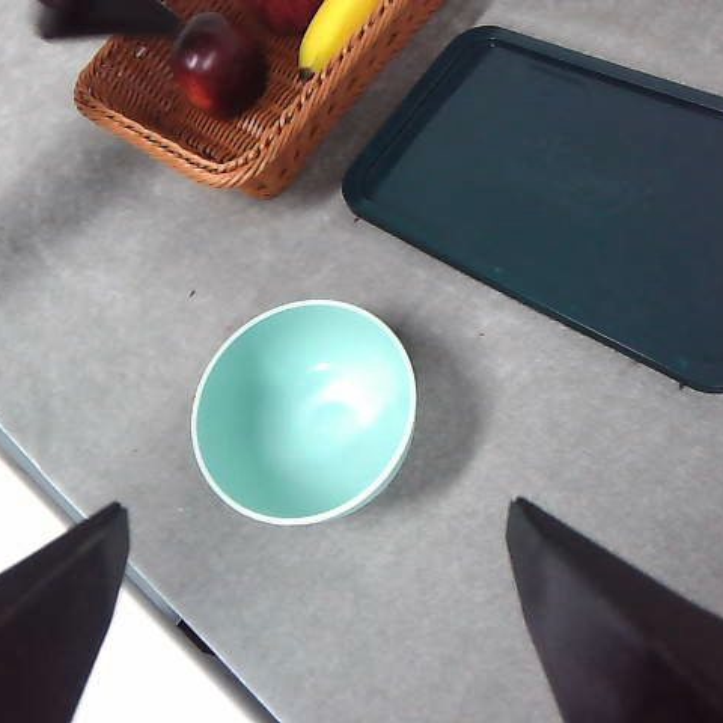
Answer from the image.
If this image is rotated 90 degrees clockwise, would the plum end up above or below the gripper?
Above
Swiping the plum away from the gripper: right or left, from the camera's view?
Left
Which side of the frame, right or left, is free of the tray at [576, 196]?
Left
